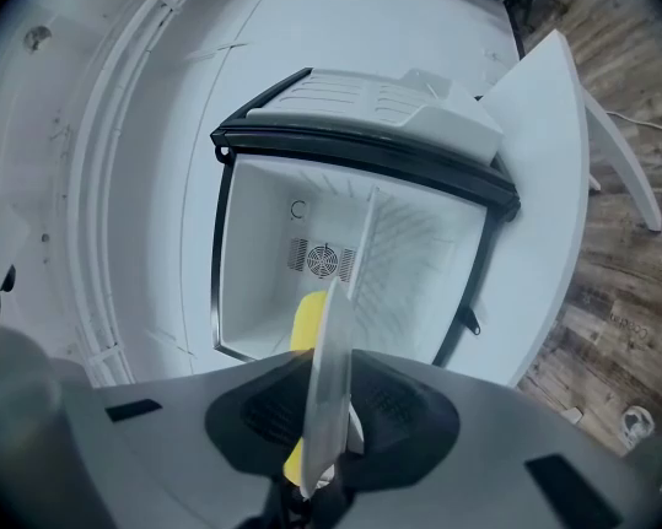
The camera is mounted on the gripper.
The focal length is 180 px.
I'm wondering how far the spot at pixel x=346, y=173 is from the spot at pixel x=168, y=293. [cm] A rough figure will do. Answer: About 168 cm.
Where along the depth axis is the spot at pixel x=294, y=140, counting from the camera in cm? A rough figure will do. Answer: About 22 cm.
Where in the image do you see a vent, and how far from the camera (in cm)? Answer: x=319, y=259, 49 cm
